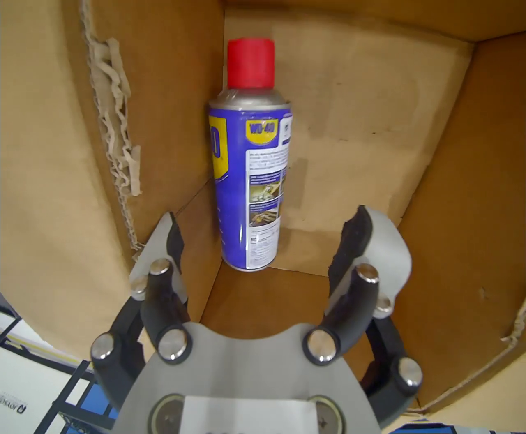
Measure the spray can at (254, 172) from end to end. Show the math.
Actual span ~ 19.8 cm
Edges: (242, 38), (264, 267)
Apparent span = sqrt((264 - 242)**2 + (267 - 38)**2) = 230 px
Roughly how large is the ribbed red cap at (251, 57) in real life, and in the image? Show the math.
Actual span ~ 3.1 cm
Edges: (251, 38), (251, 87)
Apparent span = 87 - 38 = 49 px
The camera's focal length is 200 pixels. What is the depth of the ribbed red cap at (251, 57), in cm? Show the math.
Distance = focal length * actual span / apparent span = 200 * 3.1 / 49 = 12.7 cm
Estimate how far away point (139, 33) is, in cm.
7.0
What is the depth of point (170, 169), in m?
0.11
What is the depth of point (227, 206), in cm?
17.7
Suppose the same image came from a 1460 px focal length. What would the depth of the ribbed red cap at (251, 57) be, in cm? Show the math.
Distance = focal length * actual span / apparent span = 1460 * 3.1 / 49 = 92.4 cm
